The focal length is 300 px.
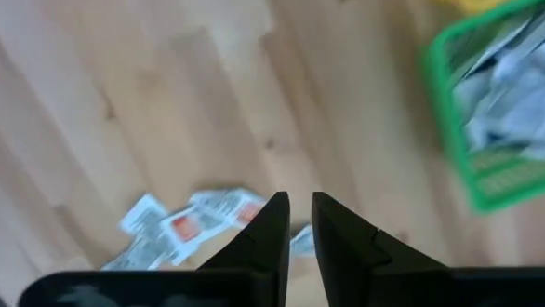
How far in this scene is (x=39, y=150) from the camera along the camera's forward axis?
0.233 meters

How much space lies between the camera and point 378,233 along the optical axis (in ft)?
0.236

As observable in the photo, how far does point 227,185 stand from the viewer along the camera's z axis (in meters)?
0.238

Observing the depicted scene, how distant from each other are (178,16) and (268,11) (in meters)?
0.060

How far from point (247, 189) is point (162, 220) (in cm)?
7.5

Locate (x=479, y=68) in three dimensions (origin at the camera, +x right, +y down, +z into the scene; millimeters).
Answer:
(117, -48, 167)

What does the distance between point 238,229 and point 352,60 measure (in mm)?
156

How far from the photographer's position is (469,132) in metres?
0.182

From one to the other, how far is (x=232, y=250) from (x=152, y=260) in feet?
0.744

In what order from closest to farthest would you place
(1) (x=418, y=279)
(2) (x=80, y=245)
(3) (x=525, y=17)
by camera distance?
1. (1) (x=418, y=279)
2. (3) (x=525, y=17)
3. (2) (x=80, y=245)

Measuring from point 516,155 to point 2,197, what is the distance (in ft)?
1.226

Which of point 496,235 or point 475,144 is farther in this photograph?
point 496,235

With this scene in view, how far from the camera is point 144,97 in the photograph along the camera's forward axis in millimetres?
219

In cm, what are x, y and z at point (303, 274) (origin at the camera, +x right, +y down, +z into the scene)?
(2.7, 10.6, 26.2)

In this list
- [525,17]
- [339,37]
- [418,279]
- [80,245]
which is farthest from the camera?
[80,245]

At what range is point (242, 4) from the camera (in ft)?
0.652

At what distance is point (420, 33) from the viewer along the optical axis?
201mm

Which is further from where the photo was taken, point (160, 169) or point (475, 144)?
point (160, 169)

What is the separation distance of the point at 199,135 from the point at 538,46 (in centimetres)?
21.2

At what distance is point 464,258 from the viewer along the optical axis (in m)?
0.253

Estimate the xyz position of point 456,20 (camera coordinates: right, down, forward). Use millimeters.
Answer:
(121, -87, 197)

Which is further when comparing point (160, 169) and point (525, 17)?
point (160, 169)

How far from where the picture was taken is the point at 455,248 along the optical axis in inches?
9.87
